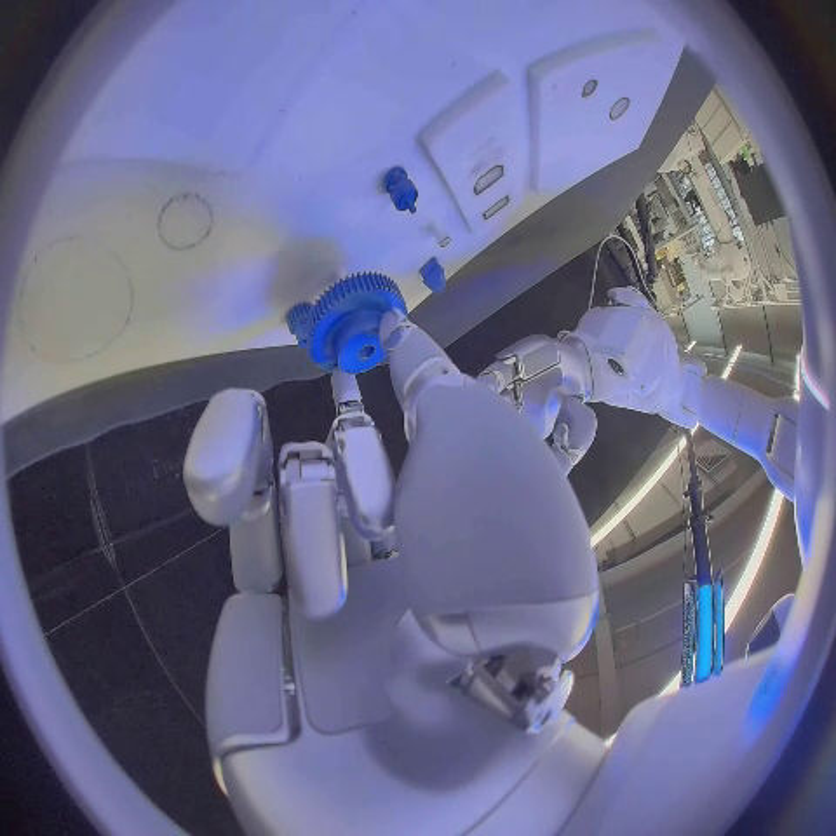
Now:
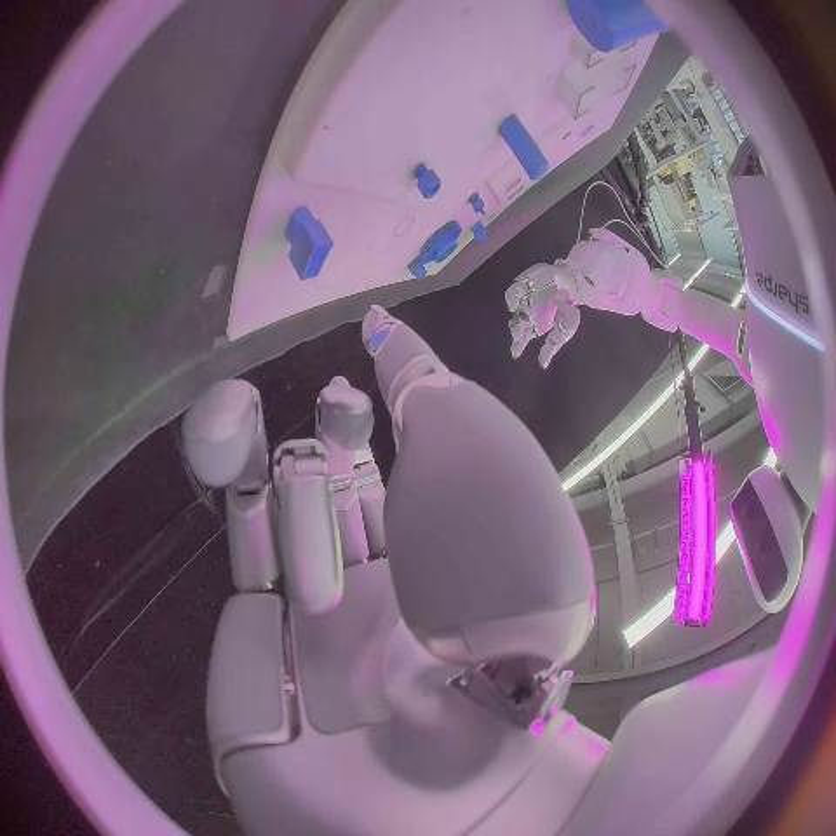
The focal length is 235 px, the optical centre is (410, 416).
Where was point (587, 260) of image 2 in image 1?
[614, 333]
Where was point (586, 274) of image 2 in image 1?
[610, 355]
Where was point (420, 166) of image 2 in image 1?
moved
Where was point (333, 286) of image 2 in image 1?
[115, 345]
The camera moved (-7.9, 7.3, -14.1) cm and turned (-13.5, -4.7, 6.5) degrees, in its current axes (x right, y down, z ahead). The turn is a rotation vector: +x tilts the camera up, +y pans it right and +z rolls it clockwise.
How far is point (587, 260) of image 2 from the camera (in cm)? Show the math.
Same point in image 1: (614, 333)
Lens distortion: too large to triangulate
Estimated depth ≈ 27.3 cm
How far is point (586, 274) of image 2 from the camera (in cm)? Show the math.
Same point in image 1: (610, 355)
Lens distortion: too large to triangulate
Estimated depth ≈ 27.6 cm
